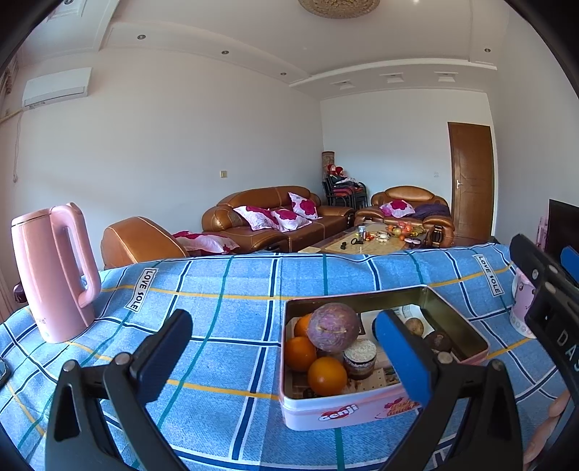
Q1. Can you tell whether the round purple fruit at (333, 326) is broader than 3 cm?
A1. Yes.

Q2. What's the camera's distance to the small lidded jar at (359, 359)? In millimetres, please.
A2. 177

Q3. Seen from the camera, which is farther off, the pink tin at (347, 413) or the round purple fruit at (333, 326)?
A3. round purple fruit

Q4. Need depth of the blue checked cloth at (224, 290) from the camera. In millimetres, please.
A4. 328

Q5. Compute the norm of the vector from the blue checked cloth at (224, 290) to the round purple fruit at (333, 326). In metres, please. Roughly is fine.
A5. 0.20

